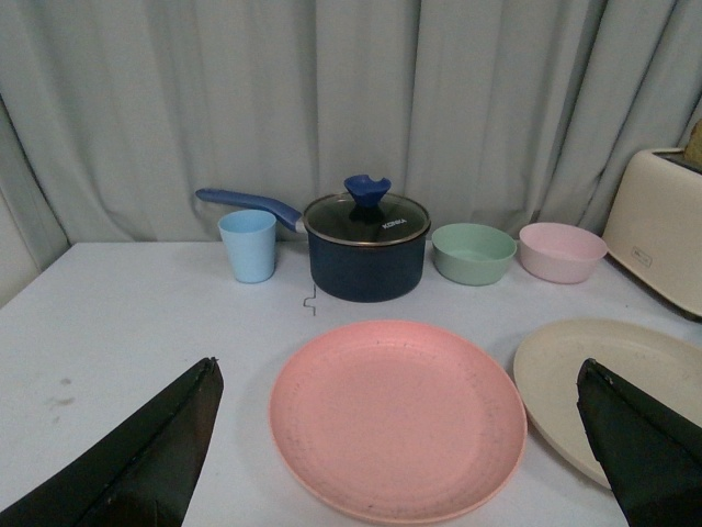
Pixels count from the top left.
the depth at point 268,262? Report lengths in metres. About 0.610 m
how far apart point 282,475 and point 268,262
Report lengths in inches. About 12.3 in
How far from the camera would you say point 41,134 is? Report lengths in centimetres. About 58.2 cm
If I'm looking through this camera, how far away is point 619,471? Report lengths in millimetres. About 86 mm
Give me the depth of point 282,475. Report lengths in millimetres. About 364 mm
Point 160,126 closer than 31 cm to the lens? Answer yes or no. No
